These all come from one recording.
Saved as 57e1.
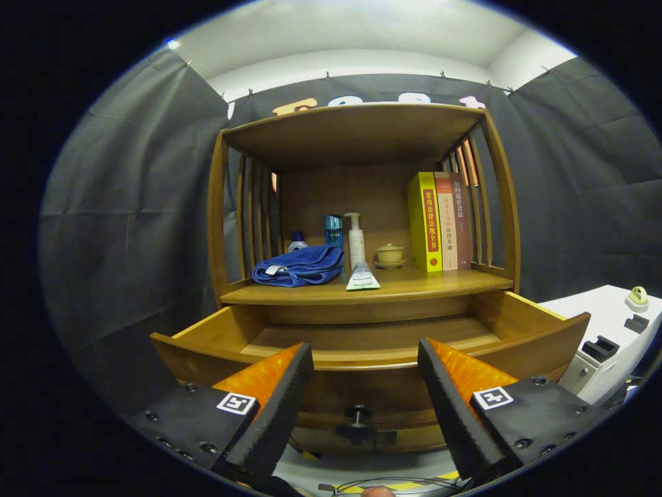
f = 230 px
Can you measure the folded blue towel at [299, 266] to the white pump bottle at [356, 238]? Around 23.6cm
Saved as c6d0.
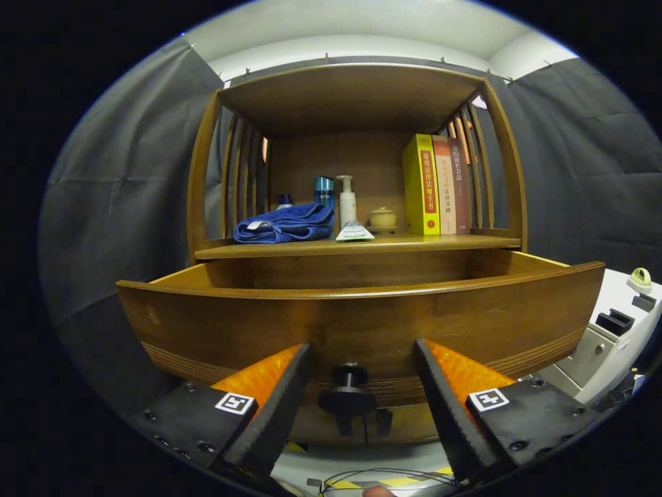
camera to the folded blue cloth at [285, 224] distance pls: Around 40.8cm
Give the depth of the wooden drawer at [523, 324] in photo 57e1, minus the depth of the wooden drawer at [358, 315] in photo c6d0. 8.7cm
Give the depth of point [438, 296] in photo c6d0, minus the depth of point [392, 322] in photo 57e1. -35.9cm
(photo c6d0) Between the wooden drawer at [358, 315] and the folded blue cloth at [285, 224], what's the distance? Around 30.4cm
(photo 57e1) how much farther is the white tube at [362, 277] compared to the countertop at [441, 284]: Around 5.6cm
